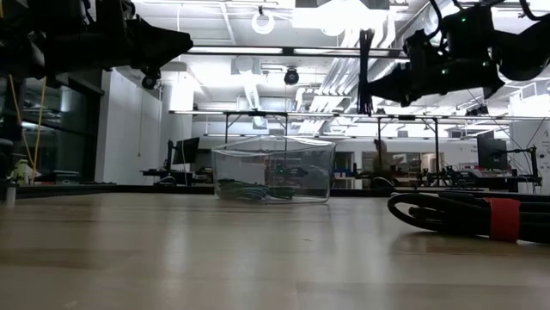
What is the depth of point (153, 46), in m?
0.43
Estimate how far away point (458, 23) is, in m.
0.48
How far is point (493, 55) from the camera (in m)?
0.48
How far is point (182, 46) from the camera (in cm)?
47.4
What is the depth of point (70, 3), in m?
0.42
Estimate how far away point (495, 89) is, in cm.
45.6
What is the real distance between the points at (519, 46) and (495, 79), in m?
0.06
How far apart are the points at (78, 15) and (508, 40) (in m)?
0.66
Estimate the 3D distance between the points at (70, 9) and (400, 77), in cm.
53.9
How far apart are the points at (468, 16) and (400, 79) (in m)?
0.15
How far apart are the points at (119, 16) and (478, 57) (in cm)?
54.7
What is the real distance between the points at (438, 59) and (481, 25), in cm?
8.3
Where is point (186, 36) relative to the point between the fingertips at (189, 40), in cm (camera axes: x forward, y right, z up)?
-1.5, -0.1, -0.1
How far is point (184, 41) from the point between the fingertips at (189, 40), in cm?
1.9
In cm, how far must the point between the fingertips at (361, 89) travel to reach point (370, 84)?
2.0
